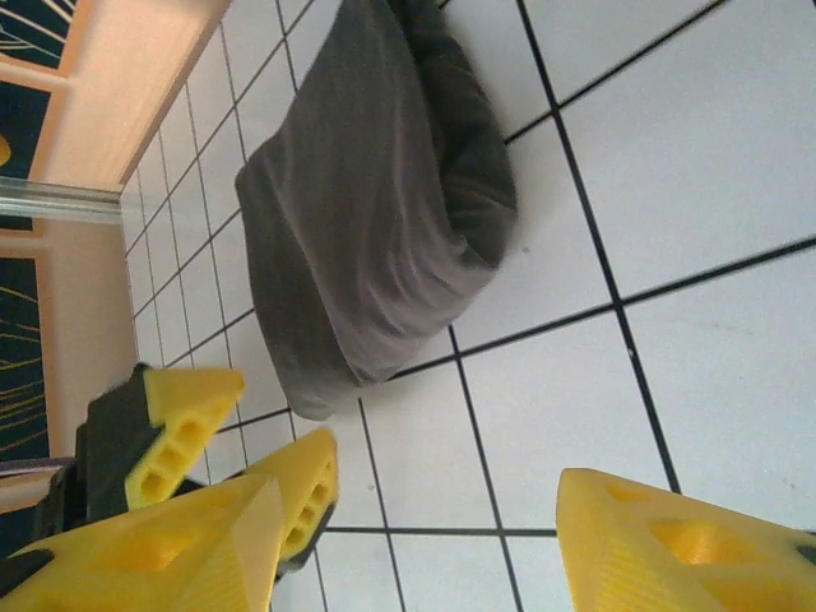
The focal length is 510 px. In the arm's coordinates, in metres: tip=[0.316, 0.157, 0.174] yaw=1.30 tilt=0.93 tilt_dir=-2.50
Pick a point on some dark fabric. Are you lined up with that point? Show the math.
Dark fabric: pixel (378, 200)
Where the gripper would land, going straight down: (706, 403)
Offset right in the image ≈ -0.141 m
Offset up in the image ≈ 0.104 m
Image right, in the arm's axes = (cos(yaw), sin(yaw)) = (cos(1.30), sin(1.30)) = (0.267, 0.964)
Image up, in the arm's axes = (-sin(yaw), cos(yaw)) = (-0.964, 0.267)
Move = offset right × image right + offset up × image up = -0.141 × (0.267, 0.964) + 0.104 × (-0.964, 0.267) = (-0.138, -0.108) m
Goal = tip + move = (0.316, 0.157) + (-0.138, -0.108) = (0.178, 0.049) m
Length of the move = √((-0.138)² + (-0.108)²) = 0.175 m
Lined up (within 0.02 m)? 0.175 ≥ 0.02, so no
